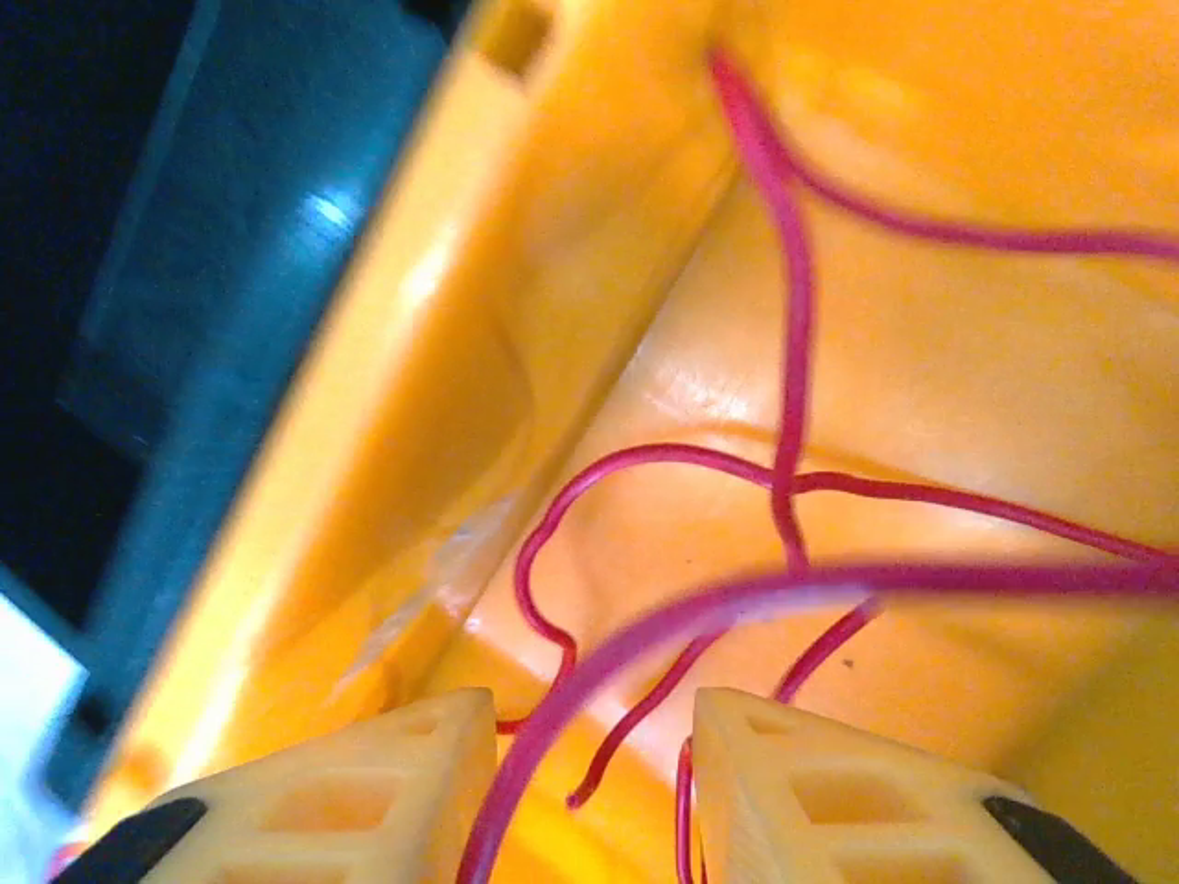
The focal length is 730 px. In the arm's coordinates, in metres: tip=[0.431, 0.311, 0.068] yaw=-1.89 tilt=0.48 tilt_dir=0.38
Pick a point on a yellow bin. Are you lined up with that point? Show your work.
Yellow bin: at (461, 369)
Where the gripper would land: (674, 609)
Offset right in the picture: about -0.011 m
Offset up in the picture: about 0.045 m
Picture right, in the arm's axes = (cos(yaw), sin(yaw)) = (cos(-1.89), sin(-1.89)) = (-0.314, -0.949)
Picture up, in the arm's axes = (-sin(yaw), cos(yaw)) = (0.949, -0.314)
Move = offset right * picture right + offset up * picture up = -0.011 * (-0.314, -0.949) + 0.045 * (0.949, -0.314) = (0.046, -0.004) m
Target = tip + move = (0.431, 0.311) + (0.046, -0.004) = (0.477, 0.307) m
Distance to move = sqrt(0.046^2 + (-0.004)^2) = 0.046 m
Lined up (within 0.02 m)? 0.046 >= 0.02, so no
